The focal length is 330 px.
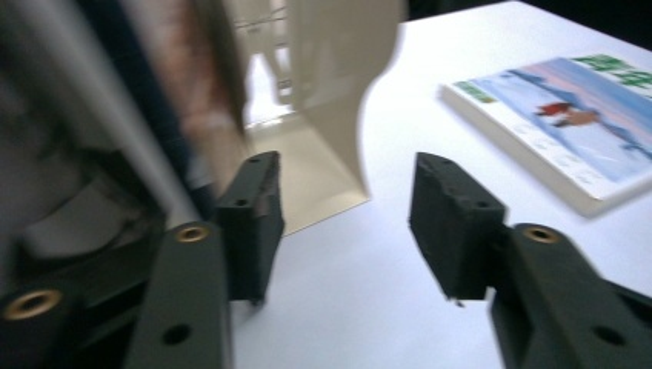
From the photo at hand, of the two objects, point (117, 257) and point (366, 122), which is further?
point (366, 122)

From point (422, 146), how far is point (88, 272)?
0.271 m

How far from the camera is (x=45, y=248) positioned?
140mm

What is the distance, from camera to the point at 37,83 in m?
0.168

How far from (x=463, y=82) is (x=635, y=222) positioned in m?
0.201

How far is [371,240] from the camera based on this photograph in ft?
0.799

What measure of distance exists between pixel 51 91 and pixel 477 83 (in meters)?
0.373

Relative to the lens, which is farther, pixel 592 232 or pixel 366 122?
pixel 366 122

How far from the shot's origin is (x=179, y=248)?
7.0cm

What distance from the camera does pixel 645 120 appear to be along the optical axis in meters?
0.327

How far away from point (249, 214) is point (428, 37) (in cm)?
49.3

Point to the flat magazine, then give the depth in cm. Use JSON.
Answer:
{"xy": [571, 125], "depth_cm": 31.8}

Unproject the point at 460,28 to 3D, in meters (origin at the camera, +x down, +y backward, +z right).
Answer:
(-0.242, -0.515, 0.210)

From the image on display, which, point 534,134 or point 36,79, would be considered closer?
point 36,79

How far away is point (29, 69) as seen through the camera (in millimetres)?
166

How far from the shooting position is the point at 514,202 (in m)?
0.273

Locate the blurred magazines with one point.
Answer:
(116,116)

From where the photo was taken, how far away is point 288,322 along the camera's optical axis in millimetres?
203

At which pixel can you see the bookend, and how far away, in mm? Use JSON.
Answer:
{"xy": [331, 93], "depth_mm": 266}

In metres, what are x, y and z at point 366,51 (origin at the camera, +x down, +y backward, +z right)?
(-0.082, -0.205, 0.026)
